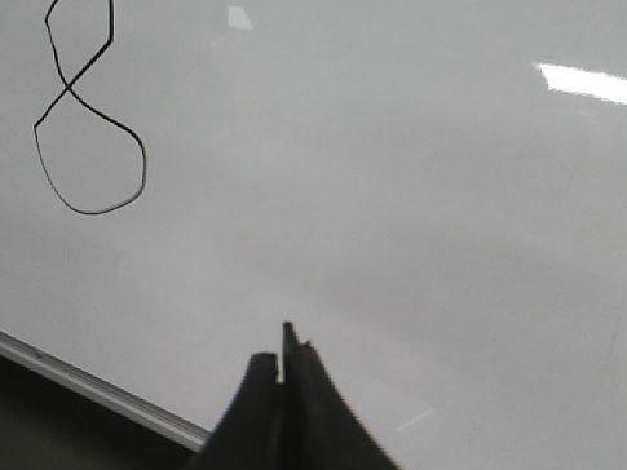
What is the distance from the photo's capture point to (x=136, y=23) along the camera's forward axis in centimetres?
40.6

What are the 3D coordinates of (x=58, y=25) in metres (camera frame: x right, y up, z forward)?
(-0.174, 0.144, 0.426)

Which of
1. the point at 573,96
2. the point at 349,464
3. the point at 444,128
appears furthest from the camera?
the point at 444,128

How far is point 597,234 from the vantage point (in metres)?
0.330

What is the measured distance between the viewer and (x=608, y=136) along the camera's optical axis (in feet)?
1.052

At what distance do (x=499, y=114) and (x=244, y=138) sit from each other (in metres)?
0.149

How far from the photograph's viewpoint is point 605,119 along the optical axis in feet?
1.049

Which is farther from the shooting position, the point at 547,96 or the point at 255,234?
the point at 255,234

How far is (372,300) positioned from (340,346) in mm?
38

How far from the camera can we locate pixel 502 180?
34.1 cm

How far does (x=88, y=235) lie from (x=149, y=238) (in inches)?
2.06

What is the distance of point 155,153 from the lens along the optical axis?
41.7 cm

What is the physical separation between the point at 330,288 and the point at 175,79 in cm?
16.6

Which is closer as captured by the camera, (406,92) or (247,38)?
(406,92)

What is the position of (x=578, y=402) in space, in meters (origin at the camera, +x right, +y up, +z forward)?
(0.138, -0.088, 0.347)

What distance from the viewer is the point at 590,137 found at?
0.323 meters

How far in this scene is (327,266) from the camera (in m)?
0.386

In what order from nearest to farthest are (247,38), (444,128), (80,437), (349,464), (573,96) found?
1. (349,464)
2. (573,96)
3. (444,128)
4. (247,38)
5. (80,437)

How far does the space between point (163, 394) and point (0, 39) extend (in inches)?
11.01

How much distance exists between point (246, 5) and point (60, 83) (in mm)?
151

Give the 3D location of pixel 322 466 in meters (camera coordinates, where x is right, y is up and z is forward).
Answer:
(0.001, -0.028, 0.077)

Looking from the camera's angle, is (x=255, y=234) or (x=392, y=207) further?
(x=255, y=234)

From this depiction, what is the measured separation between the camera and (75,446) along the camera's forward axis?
115.8cm
